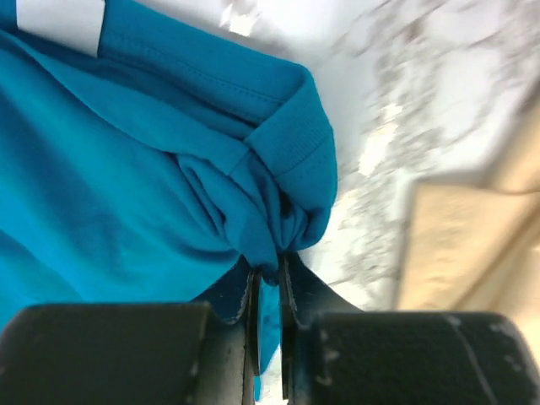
distance from fingertips to the white label located at (70, 23)? Answer: That's about 11.4cm.
Quick sanity check: is the cloth located at (171, 155) closer than 10cm to the end effector tips? (yes/no) Answer: Yes
